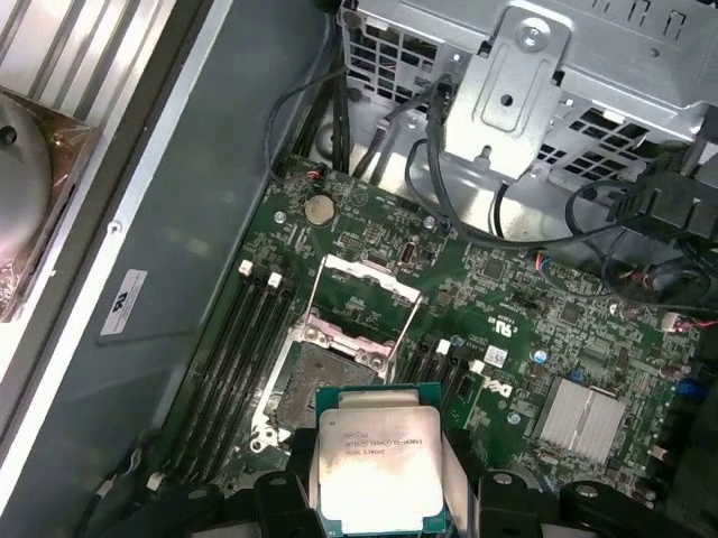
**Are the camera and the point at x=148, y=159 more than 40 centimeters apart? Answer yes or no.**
No.

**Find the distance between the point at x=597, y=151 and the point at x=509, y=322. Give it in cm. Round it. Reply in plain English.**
Around 12 centimeters, point to point.

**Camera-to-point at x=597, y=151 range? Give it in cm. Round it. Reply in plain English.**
The point at x=597, y=151 sits about 27 centimeters away.

